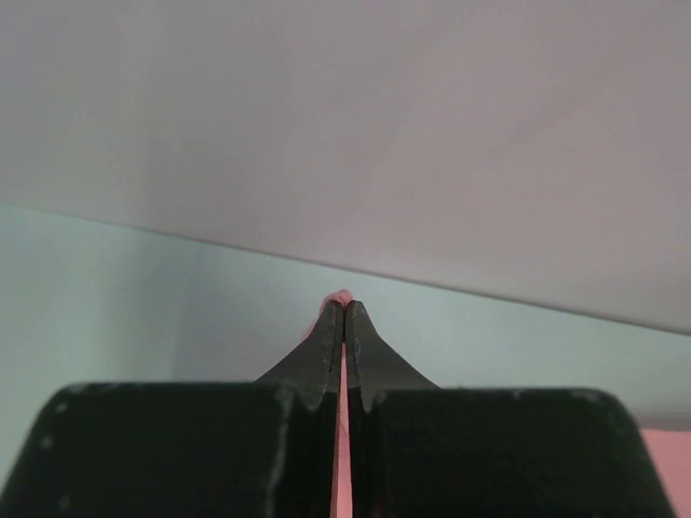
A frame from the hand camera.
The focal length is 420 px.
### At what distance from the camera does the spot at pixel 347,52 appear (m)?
Close to 0.132 meters.

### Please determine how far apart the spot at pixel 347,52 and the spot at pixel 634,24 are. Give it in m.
Close to 0.082 meters.

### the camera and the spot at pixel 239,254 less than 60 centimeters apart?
Yes

